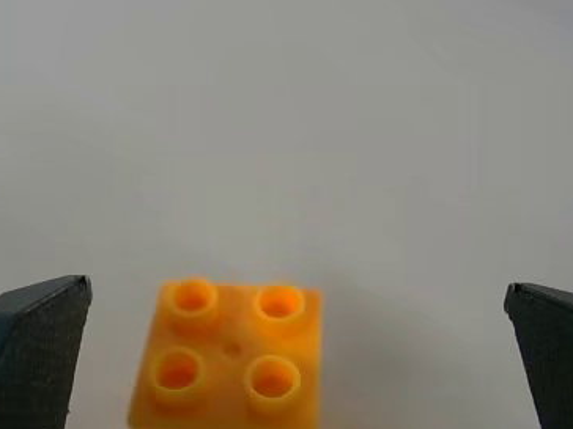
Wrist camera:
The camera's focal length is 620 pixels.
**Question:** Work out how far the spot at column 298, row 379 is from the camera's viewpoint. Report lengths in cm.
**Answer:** 10.3 cm

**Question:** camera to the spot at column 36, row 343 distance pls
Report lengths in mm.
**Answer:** 74 mm

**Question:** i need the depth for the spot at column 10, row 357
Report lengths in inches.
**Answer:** 2.6 in

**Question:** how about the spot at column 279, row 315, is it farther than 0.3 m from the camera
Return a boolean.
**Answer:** false

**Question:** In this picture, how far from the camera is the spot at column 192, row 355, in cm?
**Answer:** 11.0 cm

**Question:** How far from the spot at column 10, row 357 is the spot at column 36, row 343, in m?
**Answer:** 0.008 m

